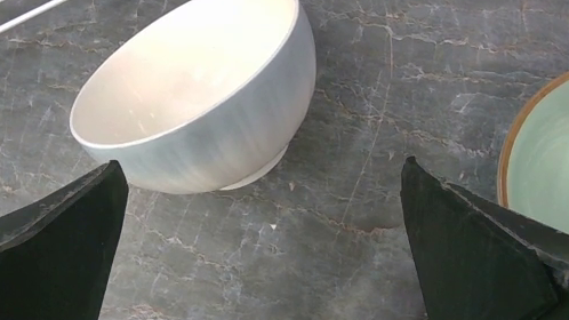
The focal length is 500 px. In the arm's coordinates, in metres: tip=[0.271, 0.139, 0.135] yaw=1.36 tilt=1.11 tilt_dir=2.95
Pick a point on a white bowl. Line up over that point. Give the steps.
White bowl: pixel (210, 47)
Spot straight below the gripper: (273, 197)
Offset right in the image: about -0.030 m
Offset up in the image: about 0.070 m
Image right, in the arm's axes = (cos(yaw), sin(yaw)) = (cos(1.36), sin(1.36)) = (0.209, 0.978)
Image up, in the arm's axes = (-sin(yaw), cos(yaw)) = (-0.978, 0.209)
Move = offset right * image right + offset up * image up = -0.030 * (0.209, 0.978) + 0.070 * (-0.978, 0.209) = (-0.075, -0.015) m
Goal = tip + move = (0.271, 0.139) + (-0.075, -0.015) = (0.196, 0.124) m
Distance to move = sqrt((-0.075)^2 + (-0.015)^2) = 0.076 m
Already lined up (within 0.02 m)? 0.076 >= 0.02, so no
